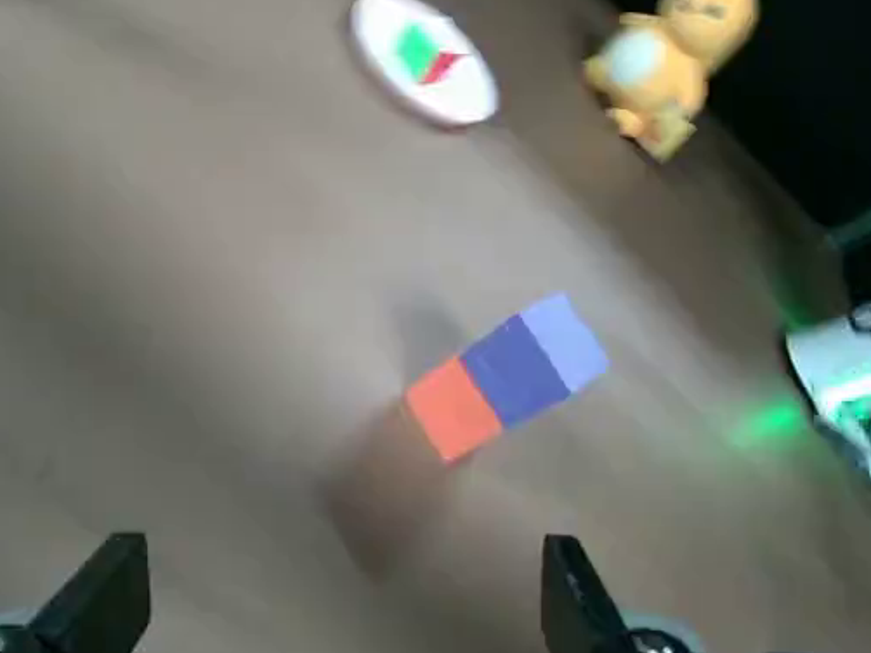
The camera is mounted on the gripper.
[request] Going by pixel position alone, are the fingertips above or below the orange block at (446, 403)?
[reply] Below.
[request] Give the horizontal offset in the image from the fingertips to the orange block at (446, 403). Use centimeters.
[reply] Right: 4.6 cm.
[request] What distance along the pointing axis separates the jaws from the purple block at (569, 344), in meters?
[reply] 0.288 m.
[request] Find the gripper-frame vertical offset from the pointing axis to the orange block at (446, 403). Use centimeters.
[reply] Down: 4.7 cm.
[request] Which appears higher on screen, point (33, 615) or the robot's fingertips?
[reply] The robot's fingertips.
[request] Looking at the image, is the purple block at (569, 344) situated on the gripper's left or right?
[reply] Right.
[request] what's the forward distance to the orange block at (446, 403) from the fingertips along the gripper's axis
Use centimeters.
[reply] 33.0 cm.
